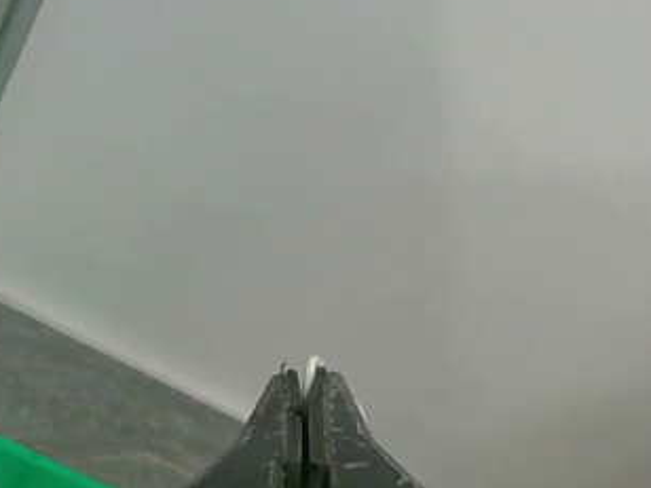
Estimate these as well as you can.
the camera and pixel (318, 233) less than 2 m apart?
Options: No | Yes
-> Yes
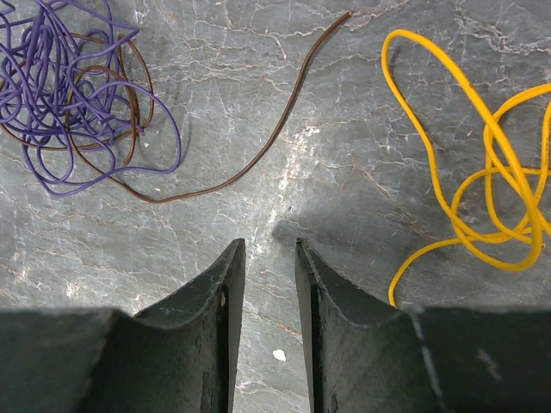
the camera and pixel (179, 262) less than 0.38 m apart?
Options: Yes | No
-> Yes
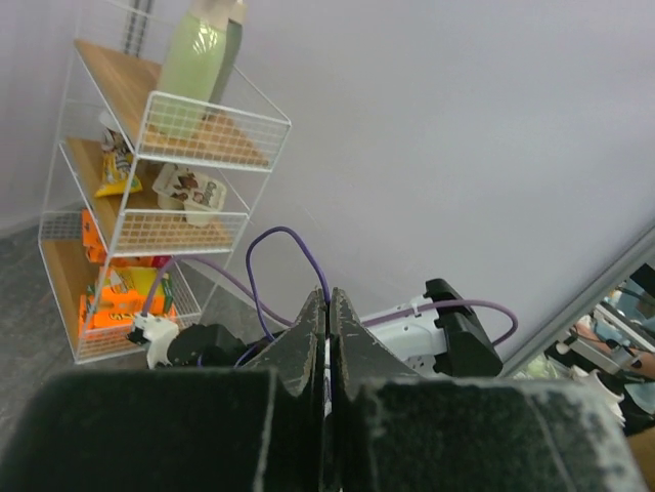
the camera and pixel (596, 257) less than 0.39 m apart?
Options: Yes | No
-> No
